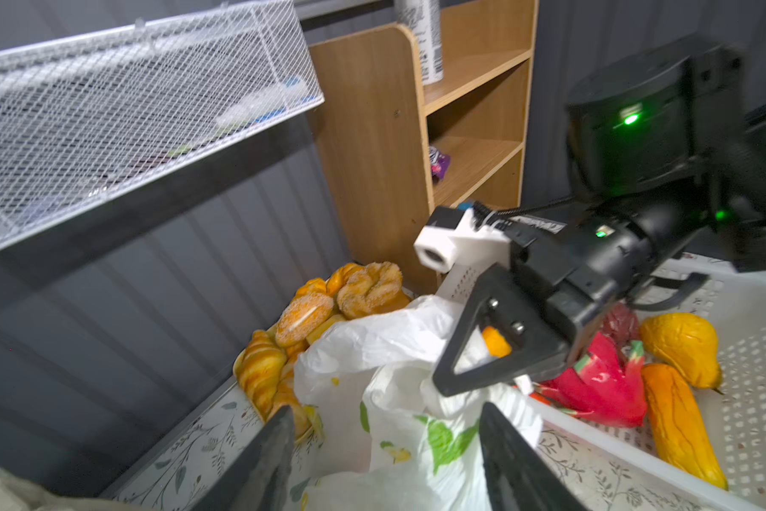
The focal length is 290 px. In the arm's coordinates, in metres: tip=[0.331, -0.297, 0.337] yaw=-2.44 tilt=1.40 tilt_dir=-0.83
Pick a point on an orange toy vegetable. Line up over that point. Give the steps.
Orange toy vegetable: at (680, 437)
Spot straight below the gripper: (421, 505)
Offset right in the picture: about 0.242 m
Offset up in the picture: about 0.081 m
Picture right, in the arm's axes = (cos(yaw), sin(yaw)) = (cos(-2.44), sin(-2.44)) = (-0.764, -0.645)
Picture up, in the arm's axes = (-sin(yaw), cos(yaw)) = (0.645, -0.764)
Move = offset right * picture right + offset up * picture up = 0.242 * (-0.764, -0.645) + 0.081 * (0.645, -0.764) = (-0.133, -0.218) m
Target = tip + move = (0.331, -0.297) + (-0.133, -0.218) = (0.198, -0.515) m
Length of the move = sqrt((-0.133)^2 + (-0.218)^2) = 0.255 m
Lined up before the move (within 0.02 m)? 0.255 >= 0.02, so no
